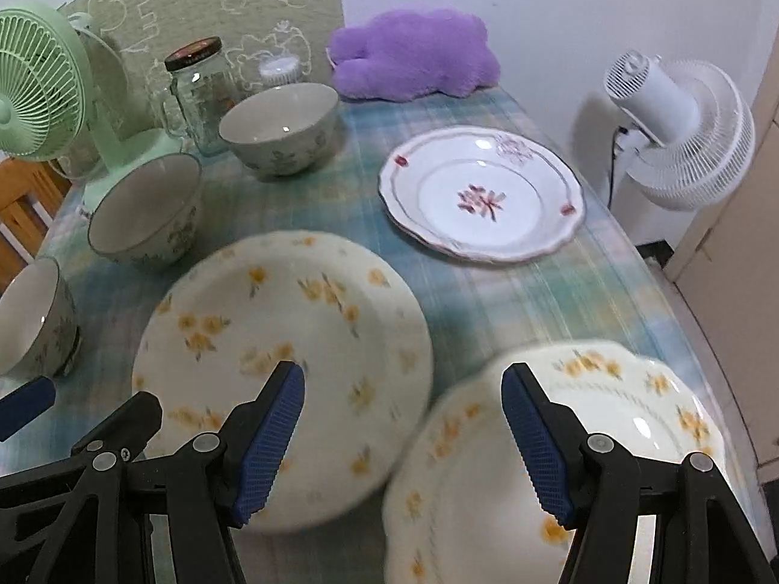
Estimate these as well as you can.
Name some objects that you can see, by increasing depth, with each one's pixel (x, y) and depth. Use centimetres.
- white floral plate: [327, 304]; 25.4 cm
- white floral bowl: [152, 217]; 30.0 cm
- white floral plate: [489, 195]; 32.6 cm
- glass jar: [203, 88]; 33.6 cm
- white floral bowl: [282, 130]; 36.7 cm
- purple plush toy: [398, 55]; 40.8 cm
- white electric fan: [690, 144]; 42.6 cm

